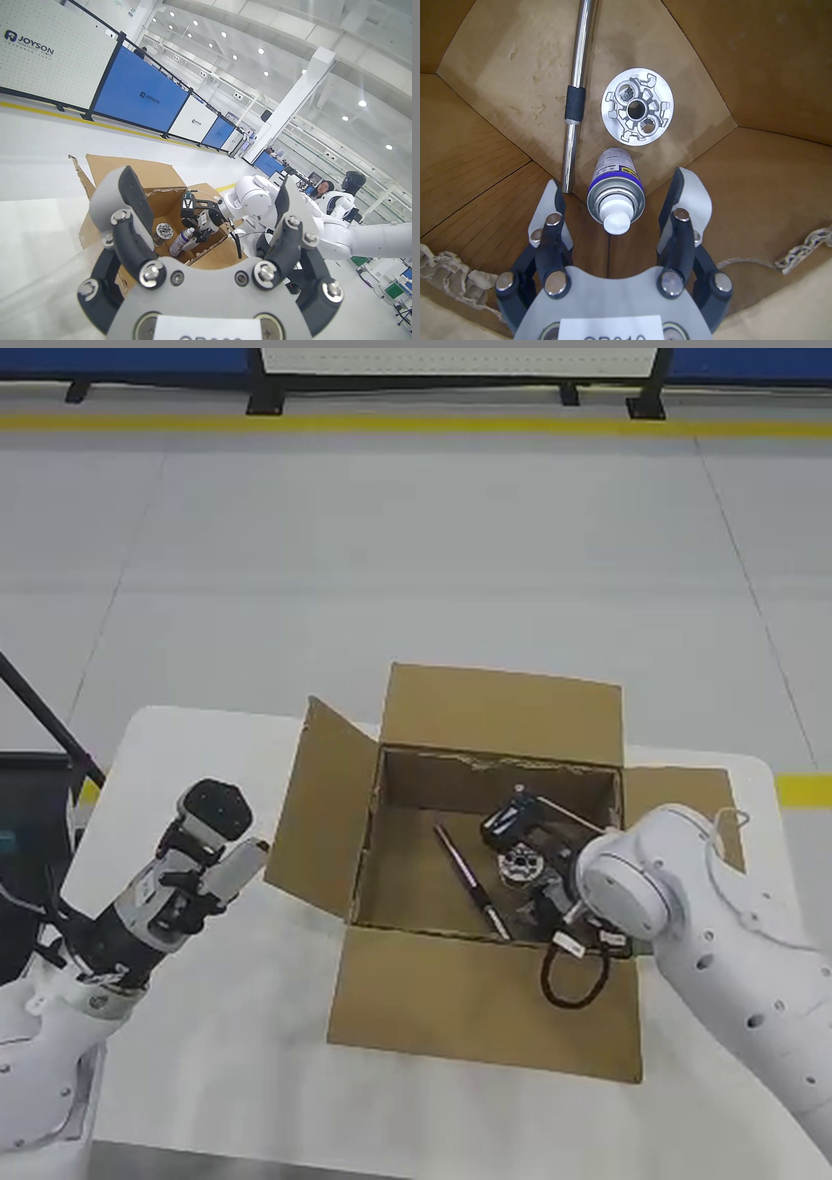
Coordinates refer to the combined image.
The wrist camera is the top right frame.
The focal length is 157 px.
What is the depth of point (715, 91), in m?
0.189
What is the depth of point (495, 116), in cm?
18.8
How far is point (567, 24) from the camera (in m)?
0.154
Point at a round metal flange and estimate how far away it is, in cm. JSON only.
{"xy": [638, 107], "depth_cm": 19.4}
